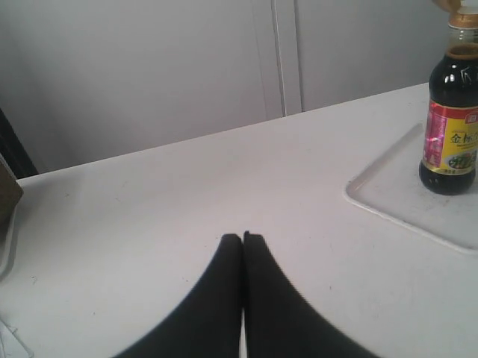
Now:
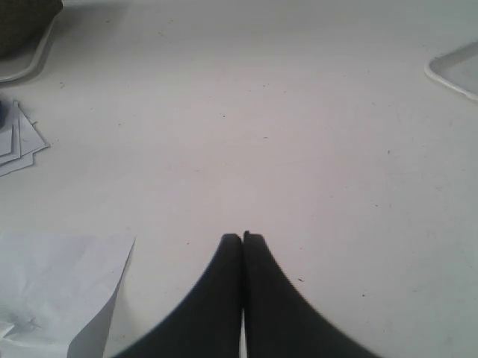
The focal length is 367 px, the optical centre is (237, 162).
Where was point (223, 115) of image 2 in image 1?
[186, 280]
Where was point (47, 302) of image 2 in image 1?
out of view
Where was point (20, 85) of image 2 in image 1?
out of view
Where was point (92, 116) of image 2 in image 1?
[67, 310]
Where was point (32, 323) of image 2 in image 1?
out of view
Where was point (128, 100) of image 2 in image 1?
[98, 282]
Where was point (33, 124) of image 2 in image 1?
[14, 332]
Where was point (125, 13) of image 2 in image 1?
[81, 183]
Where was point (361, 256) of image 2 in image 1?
out of view
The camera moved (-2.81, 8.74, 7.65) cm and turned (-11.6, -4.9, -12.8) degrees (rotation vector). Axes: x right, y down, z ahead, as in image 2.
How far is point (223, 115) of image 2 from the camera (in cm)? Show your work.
Same point in image 1: (186, 280)
Lens distortion: small
Corrected for the turn = (186, 280) rotated by (11.6, 4.9, 12.8) degrees = (203, 192)
Disparity in y = 192 - 115 = 77 px
Pixels from centre = 192 - 162 = 30 px
Depth = (focal length * move down - pixels from centre * move ahead) / disparity = (367 * 8.74 - 30 * 7.65) / 77 = (3207.58 - 229.5) / 77 = 2978.08 / 77 = 38.7 cm
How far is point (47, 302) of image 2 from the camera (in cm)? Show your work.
Same point in image 1: out of view, so can't triangulate
Depth ~ 24.8 cm
